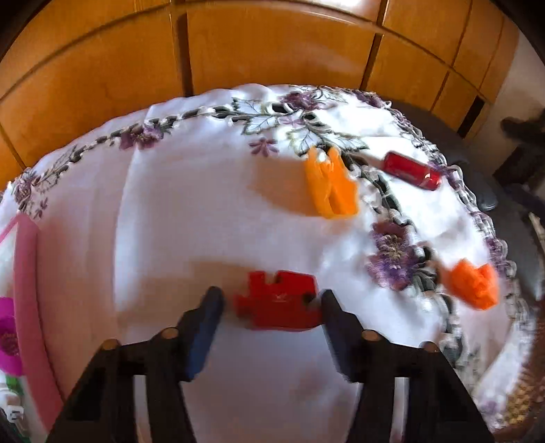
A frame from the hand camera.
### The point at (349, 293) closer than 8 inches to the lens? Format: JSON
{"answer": true}

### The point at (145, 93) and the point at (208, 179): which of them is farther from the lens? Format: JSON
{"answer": "point at (145, 93)"}

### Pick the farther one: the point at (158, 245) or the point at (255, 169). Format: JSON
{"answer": "point at (255, 169)"}

